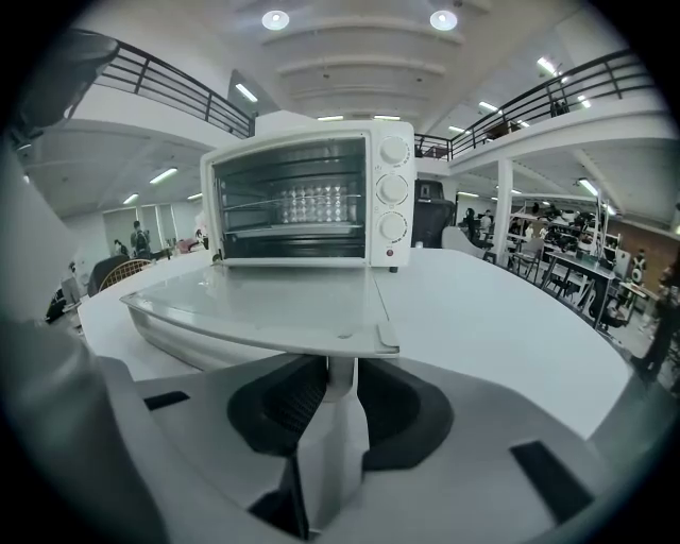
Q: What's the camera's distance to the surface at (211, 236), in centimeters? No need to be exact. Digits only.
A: 30
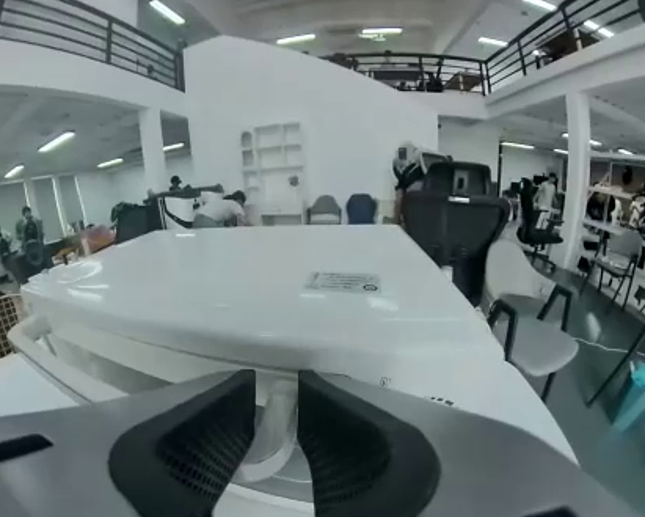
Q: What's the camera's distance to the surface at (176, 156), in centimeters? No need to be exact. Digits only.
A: 398
